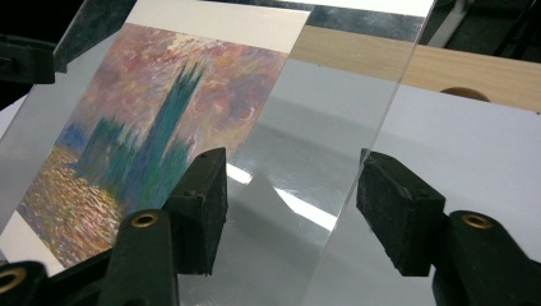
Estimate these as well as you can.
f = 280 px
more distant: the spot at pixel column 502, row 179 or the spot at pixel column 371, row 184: The spot at pixel column 502, row 179
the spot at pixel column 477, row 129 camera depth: 22.9 cm
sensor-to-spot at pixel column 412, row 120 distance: 24.9 cm
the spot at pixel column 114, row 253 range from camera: 5.6 cm
